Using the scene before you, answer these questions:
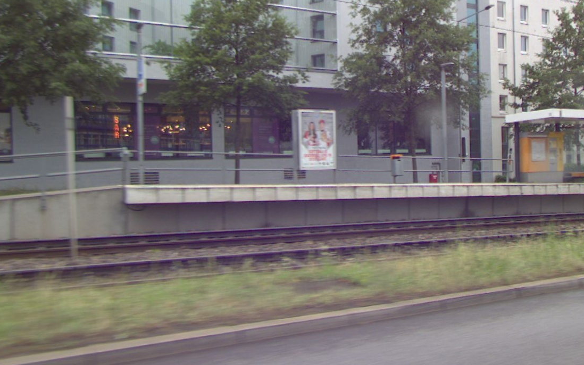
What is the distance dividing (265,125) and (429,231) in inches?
1025

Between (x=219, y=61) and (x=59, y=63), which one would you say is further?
(x=219, y=61)

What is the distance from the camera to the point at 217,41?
1050 inches

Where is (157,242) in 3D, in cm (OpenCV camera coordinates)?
(-262, 112, 1064)

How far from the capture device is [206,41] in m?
26.6

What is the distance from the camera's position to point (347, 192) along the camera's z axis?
14.8 metres

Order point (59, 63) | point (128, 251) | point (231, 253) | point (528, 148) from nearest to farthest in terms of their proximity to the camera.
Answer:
point (231, 253), point (128, 251), point (528, 148), point (59, 63)

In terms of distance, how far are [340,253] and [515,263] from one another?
12.0ft

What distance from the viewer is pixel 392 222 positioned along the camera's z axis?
47.8ft

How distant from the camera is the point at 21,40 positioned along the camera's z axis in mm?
21958

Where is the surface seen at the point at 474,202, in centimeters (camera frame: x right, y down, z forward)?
(635, 67, 1769)

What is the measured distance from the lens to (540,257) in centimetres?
705

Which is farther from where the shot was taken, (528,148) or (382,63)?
(382,63)

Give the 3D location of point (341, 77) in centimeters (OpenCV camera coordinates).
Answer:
(304, -612, 3161)

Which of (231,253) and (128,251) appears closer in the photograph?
(231,253)

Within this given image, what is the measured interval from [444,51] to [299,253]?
77.0 feet

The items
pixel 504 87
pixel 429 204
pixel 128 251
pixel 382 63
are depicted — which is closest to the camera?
pixel 128 251

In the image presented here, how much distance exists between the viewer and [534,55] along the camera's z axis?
46409 mm

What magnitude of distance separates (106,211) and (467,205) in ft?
37.4

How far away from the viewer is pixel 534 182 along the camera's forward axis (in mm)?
17795

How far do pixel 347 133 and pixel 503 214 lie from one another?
2478 cm

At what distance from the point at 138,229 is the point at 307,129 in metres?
6.25

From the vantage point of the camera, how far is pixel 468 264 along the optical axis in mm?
6533
